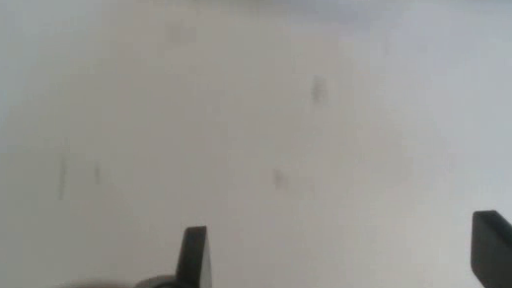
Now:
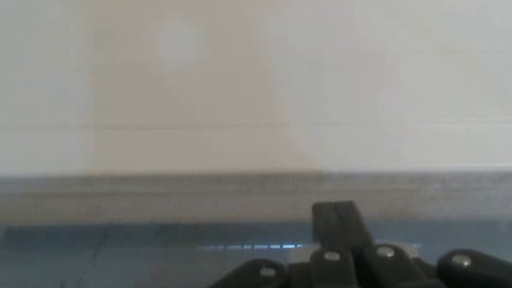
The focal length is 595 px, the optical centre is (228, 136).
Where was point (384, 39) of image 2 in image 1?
out of view
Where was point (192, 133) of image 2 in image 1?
out of view
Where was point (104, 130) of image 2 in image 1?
out of view
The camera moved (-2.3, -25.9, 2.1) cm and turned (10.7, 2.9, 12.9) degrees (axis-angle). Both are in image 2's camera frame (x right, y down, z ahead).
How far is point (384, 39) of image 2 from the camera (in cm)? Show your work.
In image 1: out of view, so can't triangulate
Depth by eye ≈ 24.5 cm
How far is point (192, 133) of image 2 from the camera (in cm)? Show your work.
In image 1: out of view, so can't triangulate
Depth by eye ≈ 22.6 cm
